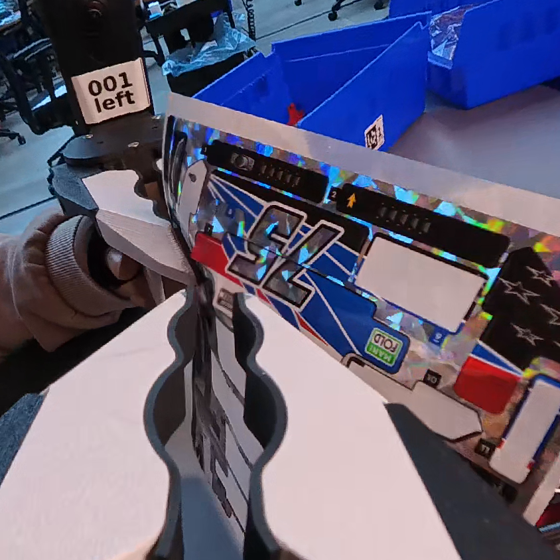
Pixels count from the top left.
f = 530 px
Based on this photo, what's the distance between pixel (388, 259) and the holographic sticker sheet at (417, 294)?

My estimate is 0.012 m.

Estimate depth: pixel (265, 273).

0.171 m, roughly.

Could you check if the holographic sticker sheet at (417, 294) is closer to the camera than 0.34 m? (yes/no)

yes

how far away is pixel (68, 459) from the camera in this shot

Pixel (68, 459) sits about 0.076 m away.

Pick the nearer of pixel (51, 230) and pixel (427, 495).

Closer: pixel (427, 495)

Find out if pixel (388, 259) is farther than 0.3 m from the camera
(yes/no)

no

I'd like to know the distance between pixel (427, 495) and pixel (51, 230).

~0.369 m

